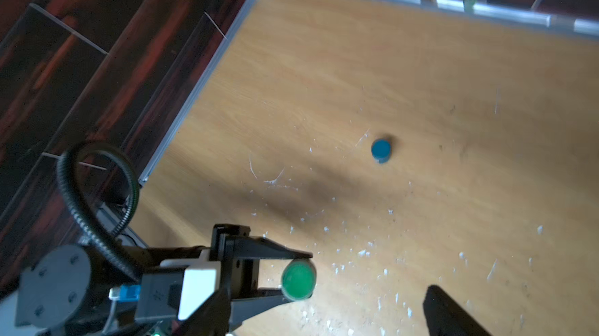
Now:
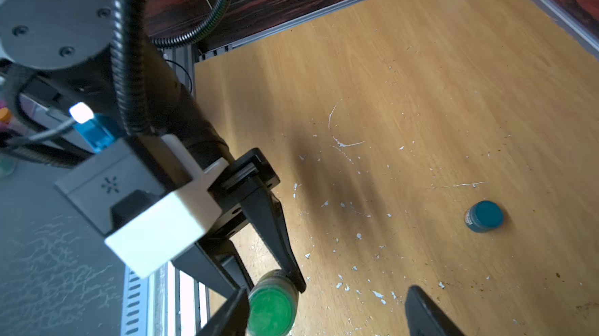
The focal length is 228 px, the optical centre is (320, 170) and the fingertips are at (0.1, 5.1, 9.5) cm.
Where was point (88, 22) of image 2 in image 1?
[70, 270]
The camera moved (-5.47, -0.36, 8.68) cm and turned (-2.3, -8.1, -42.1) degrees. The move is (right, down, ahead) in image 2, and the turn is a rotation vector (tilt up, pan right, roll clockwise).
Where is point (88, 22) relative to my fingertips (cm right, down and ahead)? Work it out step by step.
Same point in image 1: (70, 270)
Lens distortion: small, but non-square pixels can throw off triangulation
Depth by eye ≈ 12.2 cm
Right of the camera ≈ -12.5 cm
Down from the camera ≈ -7.4 cm
From the fingertips = (right, down, depth) - fingertips = (-12.5, -7.4, 12.2) - (0.1, 5.1, 9.5) = (-12.6, -12.5, 2.7) cm
Would the fingertips close on that exact spot? no
